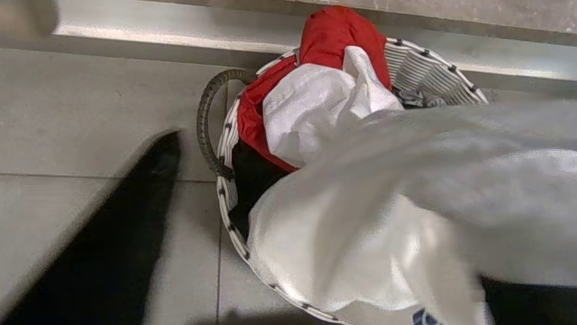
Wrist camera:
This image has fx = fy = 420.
> Please determine how far apart the floor tiles at pixel [24, 110] and the red cloth at pixel [337, 39] are. [m] Just the number.
0.597
> Please determine how far apart the laundry basket at pixel [424, 75] and the spot at pixel [141, 15] are. [m] Just the number.
0.467
> Please determine how far apart the spot at pixel [2, 216] and the spot at pixel [276, 309] are. [m] Just the number.
0.496
> Please determine how far apart the spot at pixel [15, 240] and the spot at pixel [550, 11] are. [m] Just the number.
0.972
> Please determine how far apart the spot at pixel [255, 181] and the spot at pixel [157, 103] are. [m] Just the number.
0.354
> Estimate depth: the spot at pixel [550, 11]. [m] Just the number.
0.700
